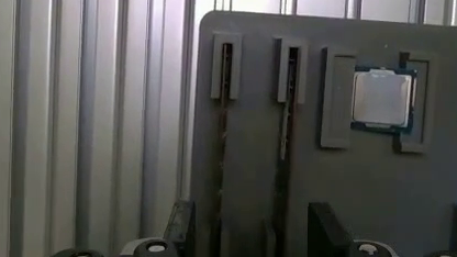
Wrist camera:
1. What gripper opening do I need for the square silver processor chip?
3.2 cm.
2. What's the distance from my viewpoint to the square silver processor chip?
24.8 cm.
